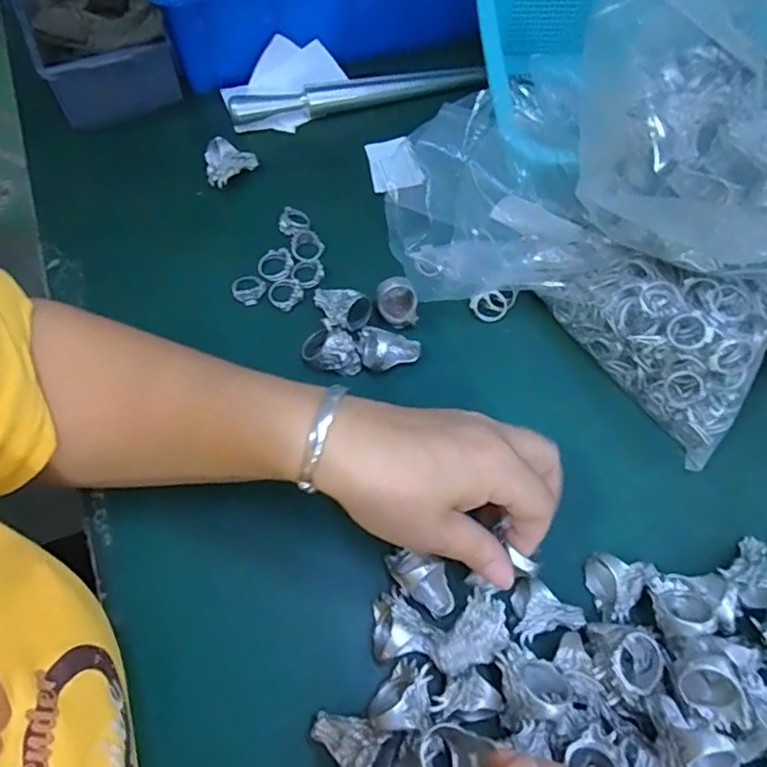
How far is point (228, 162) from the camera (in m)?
0.410
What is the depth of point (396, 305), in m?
0.352
